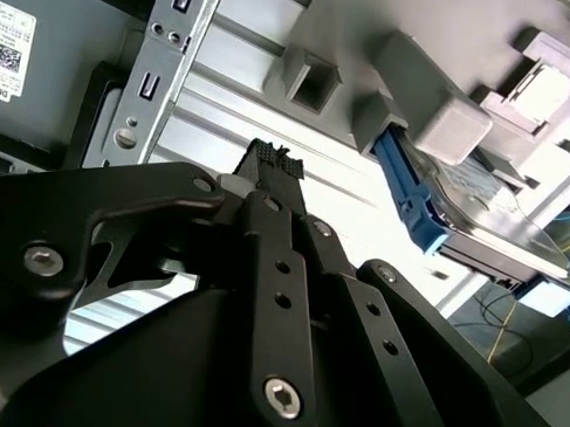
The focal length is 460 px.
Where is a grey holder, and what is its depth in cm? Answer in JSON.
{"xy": [419, 88], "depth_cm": 24.4}
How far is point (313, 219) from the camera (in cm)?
12.9
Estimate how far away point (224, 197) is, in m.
0.115
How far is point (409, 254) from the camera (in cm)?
43.8
